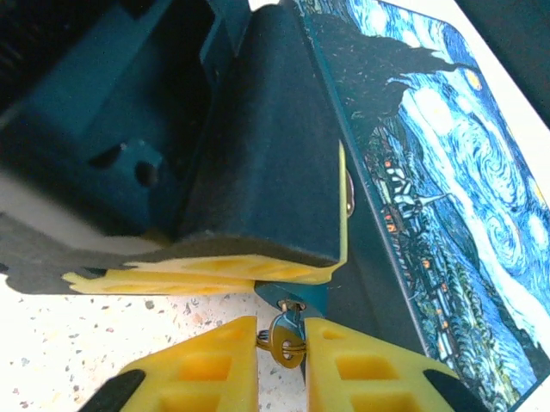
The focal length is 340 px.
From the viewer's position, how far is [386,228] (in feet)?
0.345

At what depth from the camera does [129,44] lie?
3.5 centimetres

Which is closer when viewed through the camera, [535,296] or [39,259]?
[39,259]

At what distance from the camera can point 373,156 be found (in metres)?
0.115

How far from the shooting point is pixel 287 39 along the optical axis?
6.4 cm

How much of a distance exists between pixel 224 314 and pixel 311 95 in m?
0.108

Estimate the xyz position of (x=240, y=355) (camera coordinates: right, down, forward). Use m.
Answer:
(-0.007, 0.031, 0.069)

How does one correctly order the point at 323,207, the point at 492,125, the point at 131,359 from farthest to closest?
the point at 492,125
the point at 131,359
the point at 323,207

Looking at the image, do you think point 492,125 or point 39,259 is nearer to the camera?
point 39,259

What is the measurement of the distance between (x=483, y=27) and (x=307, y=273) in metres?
0.534

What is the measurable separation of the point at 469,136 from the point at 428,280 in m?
0.084

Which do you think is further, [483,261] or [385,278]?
[483,261]

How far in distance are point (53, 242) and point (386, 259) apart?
0.293 ft

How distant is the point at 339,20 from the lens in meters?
0.135

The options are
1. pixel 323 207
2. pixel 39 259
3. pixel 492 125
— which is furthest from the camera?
pixel 492 125

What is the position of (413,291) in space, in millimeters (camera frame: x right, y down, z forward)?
(42, 26, 102)

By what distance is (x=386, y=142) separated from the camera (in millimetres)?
122

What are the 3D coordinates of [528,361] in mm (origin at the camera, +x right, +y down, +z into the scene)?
(91, 56, 119)

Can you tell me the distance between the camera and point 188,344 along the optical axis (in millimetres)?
74

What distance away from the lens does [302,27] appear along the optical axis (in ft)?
0.399

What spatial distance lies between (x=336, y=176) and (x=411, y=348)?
60mm

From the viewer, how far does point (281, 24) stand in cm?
6.5

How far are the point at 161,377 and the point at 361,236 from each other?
7.0 cm
